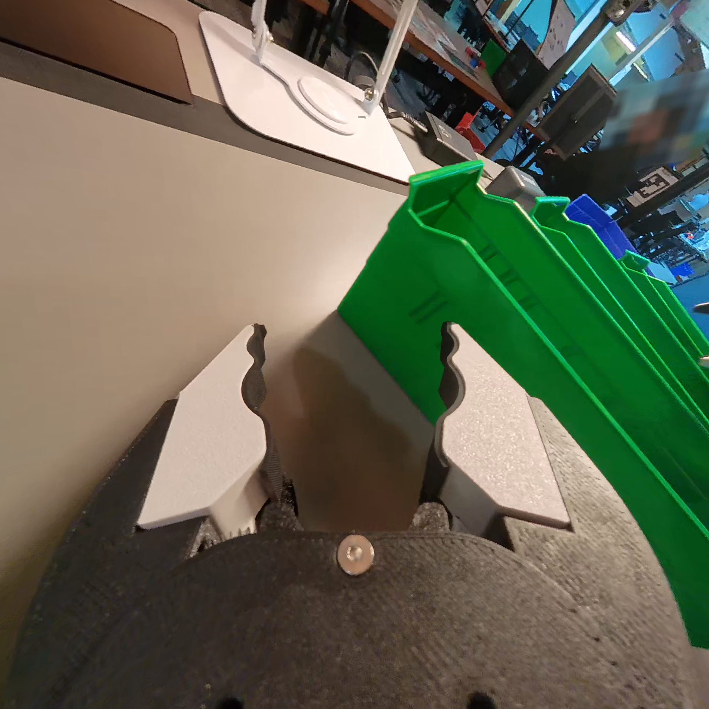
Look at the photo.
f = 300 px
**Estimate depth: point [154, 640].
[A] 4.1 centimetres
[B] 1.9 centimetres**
[A]

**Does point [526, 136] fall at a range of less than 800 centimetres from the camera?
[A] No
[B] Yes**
[B]

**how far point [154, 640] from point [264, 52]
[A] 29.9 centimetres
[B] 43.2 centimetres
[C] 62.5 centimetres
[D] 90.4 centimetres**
[B]

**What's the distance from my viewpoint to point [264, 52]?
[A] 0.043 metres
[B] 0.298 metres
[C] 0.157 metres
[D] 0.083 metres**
[B]

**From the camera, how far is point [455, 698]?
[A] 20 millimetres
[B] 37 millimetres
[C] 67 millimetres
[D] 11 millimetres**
[B]

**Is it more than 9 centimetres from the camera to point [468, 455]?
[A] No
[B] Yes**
[A]

